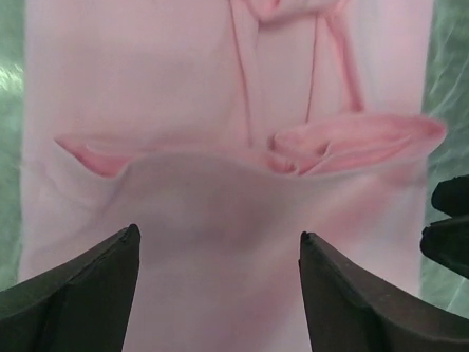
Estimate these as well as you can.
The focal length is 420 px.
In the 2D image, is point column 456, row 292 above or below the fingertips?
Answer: Below
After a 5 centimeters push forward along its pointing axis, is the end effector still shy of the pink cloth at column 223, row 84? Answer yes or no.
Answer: Yes
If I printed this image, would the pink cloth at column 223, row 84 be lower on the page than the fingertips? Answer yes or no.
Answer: No
